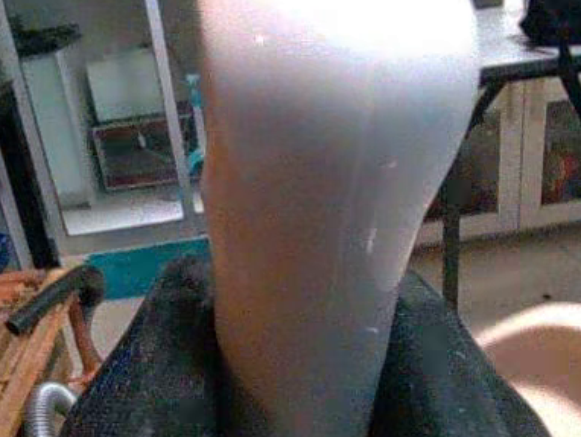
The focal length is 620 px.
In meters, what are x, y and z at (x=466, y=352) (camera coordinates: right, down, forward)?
(0.019, 0.015, 0.071)

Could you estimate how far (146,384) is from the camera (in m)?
0.061

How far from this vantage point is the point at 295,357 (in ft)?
0.201

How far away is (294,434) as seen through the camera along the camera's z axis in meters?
0.067

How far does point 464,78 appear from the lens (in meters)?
0.062

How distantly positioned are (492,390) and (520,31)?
1.042 m

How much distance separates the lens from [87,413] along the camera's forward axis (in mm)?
61

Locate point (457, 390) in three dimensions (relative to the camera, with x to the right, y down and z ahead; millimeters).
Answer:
(17, 17, 64)

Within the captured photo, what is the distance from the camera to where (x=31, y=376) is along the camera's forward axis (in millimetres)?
710

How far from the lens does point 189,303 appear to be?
72 mm

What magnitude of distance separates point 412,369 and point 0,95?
4.803 feet

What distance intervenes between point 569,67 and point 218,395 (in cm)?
86.1

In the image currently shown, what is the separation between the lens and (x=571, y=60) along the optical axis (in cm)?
82.8

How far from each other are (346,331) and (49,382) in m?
0.777

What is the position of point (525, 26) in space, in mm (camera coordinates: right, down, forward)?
(342, -281, 944)

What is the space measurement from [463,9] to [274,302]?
35 millimetres

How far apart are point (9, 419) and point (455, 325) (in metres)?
0.680

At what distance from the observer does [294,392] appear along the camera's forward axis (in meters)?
0.064
